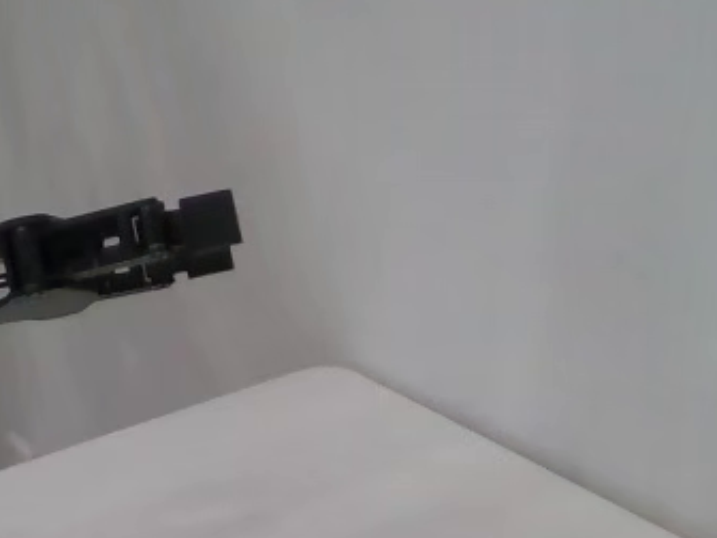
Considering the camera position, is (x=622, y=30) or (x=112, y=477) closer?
(x=622, y=30)

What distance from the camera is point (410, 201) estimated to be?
0.697 meters

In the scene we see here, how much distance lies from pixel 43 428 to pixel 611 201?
35.14 inches

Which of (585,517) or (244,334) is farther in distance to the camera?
(244,334)

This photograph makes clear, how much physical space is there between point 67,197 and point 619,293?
0.618 meters

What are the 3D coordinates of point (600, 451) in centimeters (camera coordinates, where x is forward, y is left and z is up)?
(63.0, -11.5, -8.7)

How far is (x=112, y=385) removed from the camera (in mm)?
1134

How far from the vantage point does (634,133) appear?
55.3cm

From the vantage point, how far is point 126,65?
36.15 inches

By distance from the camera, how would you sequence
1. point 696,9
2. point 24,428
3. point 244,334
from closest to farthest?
1. point 696,9
2. point 244,334
3. point 24,428

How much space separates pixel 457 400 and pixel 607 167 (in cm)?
19.0

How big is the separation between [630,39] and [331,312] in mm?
308

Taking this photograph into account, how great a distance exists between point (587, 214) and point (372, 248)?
0.579 feet

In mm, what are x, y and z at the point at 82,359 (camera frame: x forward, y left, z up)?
(1178, 255, -84)

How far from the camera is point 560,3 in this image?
1.863 ft

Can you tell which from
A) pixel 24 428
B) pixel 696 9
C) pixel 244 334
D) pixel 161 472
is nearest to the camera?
pixel 696 9

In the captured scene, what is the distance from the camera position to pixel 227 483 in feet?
2.163

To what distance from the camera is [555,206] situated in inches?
23.90

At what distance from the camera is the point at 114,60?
0.932 m

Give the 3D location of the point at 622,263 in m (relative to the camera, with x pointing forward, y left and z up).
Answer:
(0.582, -0.116, 0.002)

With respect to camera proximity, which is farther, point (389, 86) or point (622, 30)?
point (389, 86)

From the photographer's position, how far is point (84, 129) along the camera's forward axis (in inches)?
40.05

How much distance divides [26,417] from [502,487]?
2.797ft
